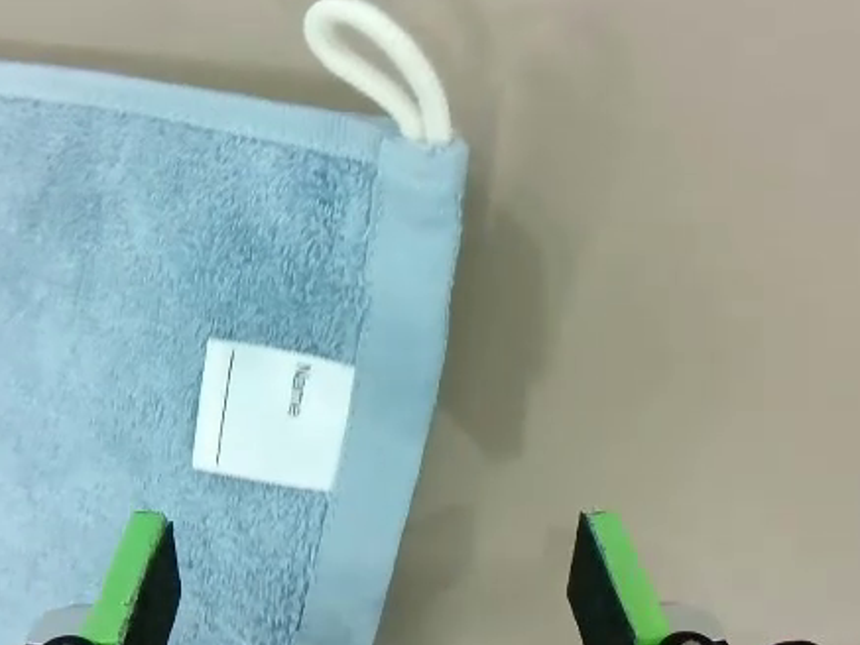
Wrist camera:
**Question:** What's the grasp width for the white rectangular tag in centimetres?
**Answer:** About 3.5cm.

**Question:** what is distance of the white rectangular tag to the camera
Answer in centimetres.
**Answer:** The camera is 16.6cm from the white rectangular tag.

